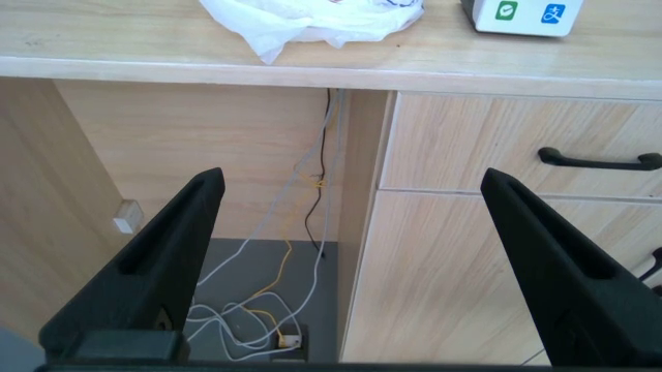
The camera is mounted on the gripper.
**Question:** How far into the scene is the spot at (338, 206), counting from the camera?
**Answer:** about 118 cm

**Question:** how far away is the spot at (102, 61) from the camera in this shot
**Answer:** about 32 cm

**Question:** Where along the depth axis is the spot at (336, 143), counting from the camera?
**Answer:** about 99 cm

**Question:** From where the camera sits, does the spot at (279, 297) lie nearer than the spot at (422, 101)?
**Answer:** nope

**Question:** Say the depth of the spot at (34, 101).
**Answer:** about 84 cm

**Question:** What's the 3D distance the spot at (338, 206) to the spot at (102, 61)?
**Answer:** about 91 cm

